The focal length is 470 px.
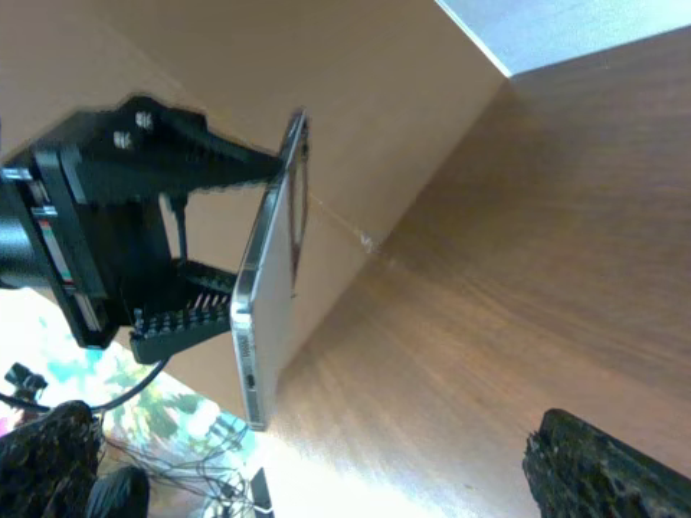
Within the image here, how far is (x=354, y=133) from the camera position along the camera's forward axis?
2.746 ft

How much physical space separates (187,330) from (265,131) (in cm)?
62.6

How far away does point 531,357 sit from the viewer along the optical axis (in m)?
0.453

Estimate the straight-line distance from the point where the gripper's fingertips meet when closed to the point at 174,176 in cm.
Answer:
11.9

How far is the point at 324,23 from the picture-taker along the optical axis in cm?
79.0

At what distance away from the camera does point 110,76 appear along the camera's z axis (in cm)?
70.7

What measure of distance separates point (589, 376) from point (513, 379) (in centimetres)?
7.3

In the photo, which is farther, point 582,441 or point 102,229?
point 102,229

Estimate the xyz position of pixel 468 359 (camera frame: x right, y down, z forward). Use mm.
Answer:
(133, 109, 516)

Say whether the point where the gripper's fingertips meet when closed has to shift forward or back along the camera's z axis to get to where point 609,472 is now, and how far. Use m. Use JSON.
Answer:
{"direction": "back", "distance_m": 0.021}

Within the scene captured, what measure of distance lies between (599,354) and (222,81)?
2.171 feet

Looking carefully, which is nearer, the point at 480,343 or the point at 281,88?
the point at 480,343

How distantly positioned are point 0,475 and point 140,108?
16.5 cm

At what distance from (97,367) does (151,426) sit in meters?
0.463

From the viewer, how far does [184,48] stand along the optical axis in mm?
732

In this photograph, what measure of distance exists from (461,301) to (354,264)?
0.317 meters

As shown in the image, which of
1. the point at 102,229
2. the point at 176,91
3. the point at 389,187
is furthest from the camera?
the point at 389,187

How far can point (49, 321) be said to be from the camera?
1974 mm

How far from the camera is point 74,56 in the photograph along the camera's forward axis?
2.254 ft

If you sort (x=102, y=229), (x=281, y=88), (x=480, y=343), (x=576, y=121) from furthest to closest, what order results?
(x=281, y=88)
(x=576, y=121)
(x=480, y=343)
(x=102, y=229)

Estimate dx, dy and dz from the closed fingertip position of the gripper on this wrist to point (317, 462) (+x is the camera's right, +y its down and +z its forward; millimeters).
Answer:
(-32, 232, 515)

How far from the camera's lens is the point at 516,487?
0.384m

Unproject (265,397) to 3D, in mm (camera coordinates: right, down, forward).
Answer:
(-31, 53, 177)

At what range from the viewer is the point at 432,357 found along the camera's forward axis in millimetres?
564

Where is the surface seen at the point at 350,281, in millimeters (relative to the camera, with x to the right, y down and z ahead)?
(8, 42, 878)

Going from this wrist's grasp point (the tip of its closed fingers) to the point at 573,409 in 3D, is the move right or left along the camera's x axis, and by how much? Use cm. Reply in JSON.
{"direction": "right", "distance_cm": 19.1}

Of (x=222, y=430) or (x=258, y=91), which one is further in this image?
(x=222, y=430)
